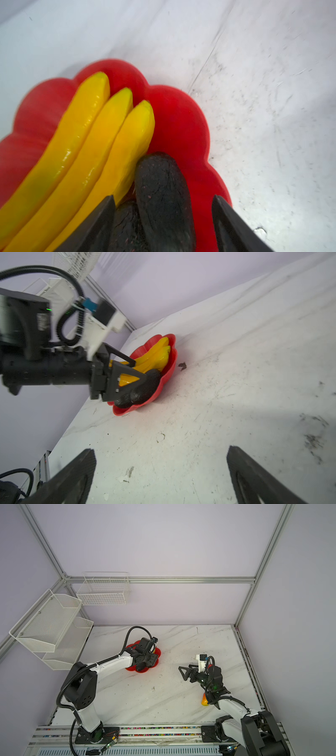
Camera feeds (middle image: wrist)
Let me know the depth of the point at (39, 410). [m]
Around 0.596 m.
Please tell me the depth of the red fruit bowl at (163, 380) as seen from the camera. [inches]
Approximately 12.3 in.
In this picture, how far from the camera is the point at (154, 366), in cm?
The camera is 35.6 cm from the point at (154, 366).
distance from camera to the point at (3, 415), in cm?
Looks like 52.0 cm.
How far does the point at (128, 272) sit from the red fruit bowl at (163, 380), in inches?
I'd say 20.5 in.
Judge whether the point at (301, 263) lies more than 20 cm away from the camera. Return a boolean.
true
